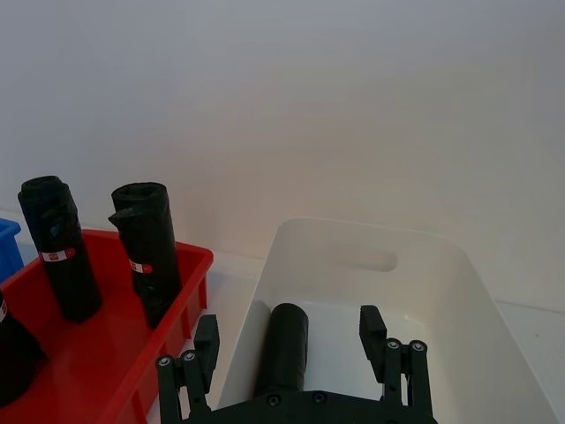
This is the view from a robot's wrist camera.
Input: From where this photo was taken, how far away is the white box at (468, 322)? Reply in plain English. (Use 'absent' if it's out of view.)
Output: Its depth is about 12 in.
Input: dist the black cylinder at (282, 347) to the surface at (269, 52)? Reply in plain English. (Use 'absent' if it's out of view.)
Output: I get 12 in.
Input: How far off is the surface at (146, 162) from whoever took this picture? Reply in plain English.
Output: Depth: 19 in.
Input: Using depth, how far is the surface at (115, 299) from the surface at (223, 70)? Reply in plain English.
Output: ~12 in
